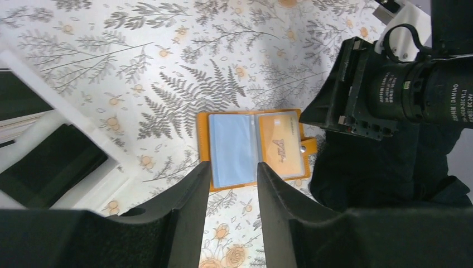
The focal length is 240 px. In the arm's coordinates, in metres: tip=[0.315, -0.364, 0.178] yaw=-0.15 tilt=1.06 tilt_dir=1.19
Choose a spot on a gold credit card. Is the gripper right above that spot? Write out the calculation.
Gold credit card: pixel (280, 133)
Going straight down, the gripper lands at: (186, 168)
Offset right in the image ≈ 0.127 m
Offset up in the image ≈ 0.049 m
Image right, in the arm's axes = (cos(yaw), sin(yaw)) = (cos(-0.15), sin(-0.15)) = (0.989, -0.149)
Image up, in the arm's axes = (-sin(yaw), cos(yaw)) = (0.149, 0.989)
Move = offset right × image right + offset up × image up = 0.127 × (0.989, -0.149) + 0.049 × (0.149, 0.989) = (0.133, 0.030) m
Goal = tip + move = (0.315, -0.364) + (0.133, 0.030) = (0.448, -0.334) m
Length of the move = √(0.133² + 0.030²) = 0.136 m
Lined up (within 0.02 m)? 0.136 ≥ 0.02, so no
